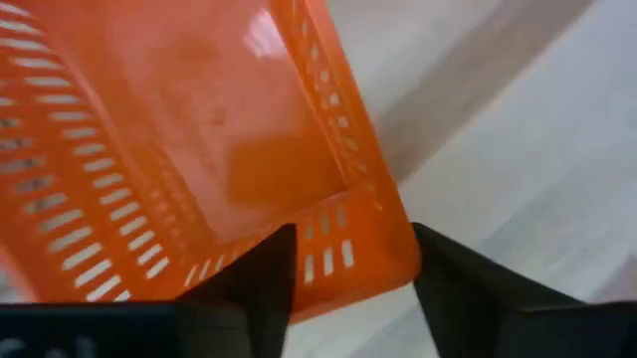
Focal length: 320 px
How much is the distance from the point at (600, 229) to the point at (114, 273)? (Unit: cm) Just about 19.8 centimetres.
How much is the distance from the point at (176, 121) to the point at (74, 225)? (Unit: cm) Just about 5.5 centimetres.
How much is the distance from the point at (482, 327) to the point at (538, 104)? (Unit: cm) Just about 10.9 centimetres.
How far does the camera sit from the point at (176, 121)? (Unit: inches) I'd estimate 5.5 inches.
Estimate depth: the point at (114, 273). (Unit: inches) Close to 4.7 inches.
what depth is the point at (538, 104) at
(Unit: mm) Around 133 millimetres.
